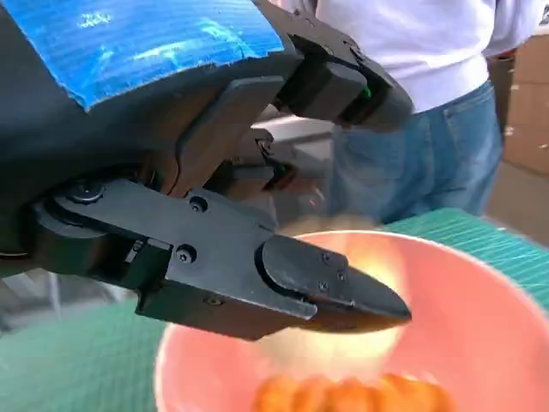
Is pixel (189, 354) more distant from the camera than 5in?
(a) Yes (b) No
a
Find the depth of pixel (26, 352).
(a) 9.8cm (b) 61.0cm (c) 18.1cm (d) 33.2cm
d
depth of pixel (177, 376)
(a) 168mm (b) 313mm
a
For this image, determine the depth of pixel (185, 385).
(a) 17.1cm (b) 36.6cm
a
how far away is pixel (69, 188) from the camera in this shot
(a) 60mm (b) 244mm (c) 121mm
a
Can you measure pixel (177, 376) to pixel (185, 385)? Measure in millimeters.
8mm.
